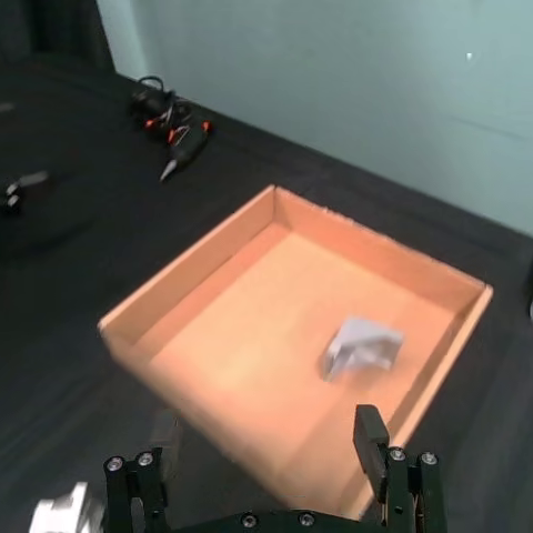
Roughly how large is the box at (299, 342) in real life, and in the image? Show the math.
Actual size ~ 20.2 cm
Endpoints: (167, 266), (423, 415)
Size in pixels = sqrt((423 - 167)**2 + (415 - 266)**2) = 296 px
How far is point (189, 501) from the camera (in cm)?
26.0
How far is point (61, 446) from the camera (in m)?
0.284
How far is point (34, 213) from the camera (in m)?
0.448
